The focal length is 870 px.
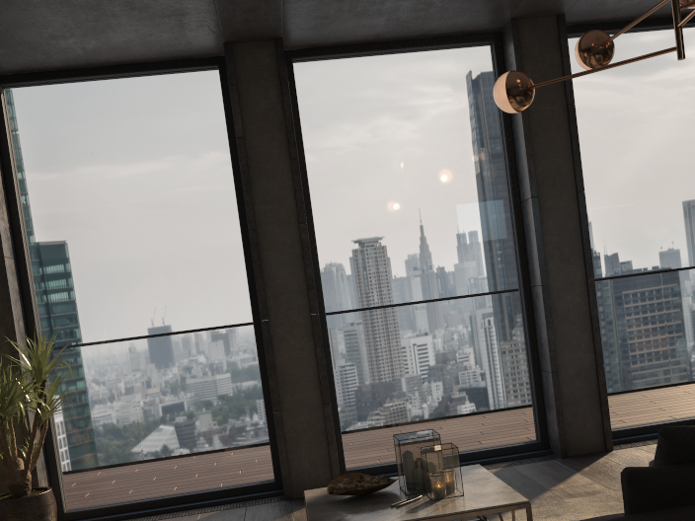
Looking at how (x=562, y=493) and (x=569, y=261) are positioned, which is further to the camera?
(x=569, y=261)

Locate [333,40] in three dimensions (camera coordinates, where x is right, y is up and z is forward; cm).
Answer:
(-9, 146, 607)

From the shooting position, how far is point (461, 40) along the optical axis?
6.24 m

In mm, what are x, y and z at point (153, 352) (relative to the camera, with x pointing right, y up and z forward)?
(-1316, -631, 5972)

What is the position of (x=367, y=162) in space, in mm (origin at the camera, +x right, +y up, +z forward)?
(145, 675, 6172)

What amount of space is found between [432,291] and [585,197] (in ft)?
4.29

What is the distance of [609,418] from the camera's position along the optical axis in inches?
232

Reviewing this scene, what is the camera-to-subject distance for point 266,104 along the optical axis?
5871mm

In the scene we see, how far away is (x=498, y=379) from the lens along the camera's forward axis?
20.2 feet

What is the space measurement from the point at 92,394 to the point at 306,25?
9.18ft

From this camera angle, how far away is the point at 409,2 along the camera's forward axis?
5482 mm

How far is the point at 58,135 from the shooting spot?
19.8ft

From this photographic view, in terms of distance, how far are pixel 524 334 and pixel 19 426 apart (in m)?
3.46

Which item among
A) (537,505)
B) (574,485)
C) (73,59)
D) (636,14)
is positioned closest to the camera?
(537,505)

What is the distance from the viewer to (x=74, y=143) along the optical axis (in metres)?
6.02

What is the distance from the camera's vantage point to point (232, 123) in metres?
6.07

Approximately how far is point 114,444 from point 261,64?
2.72m

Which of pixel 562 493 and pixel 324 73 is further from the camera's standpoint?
pixel 324 73

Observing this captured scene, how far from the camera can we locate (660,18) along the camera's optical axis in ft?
20.9

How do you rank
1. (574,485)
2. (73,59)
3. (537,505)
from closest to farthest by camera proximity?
1. (537,505)
2. (574,485)
3. (73,59)

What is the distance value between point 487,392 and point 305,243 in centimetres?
168

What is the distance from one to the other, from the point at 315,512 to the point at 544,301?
106 inches

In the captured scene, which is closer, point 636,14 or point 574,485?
point 574,485
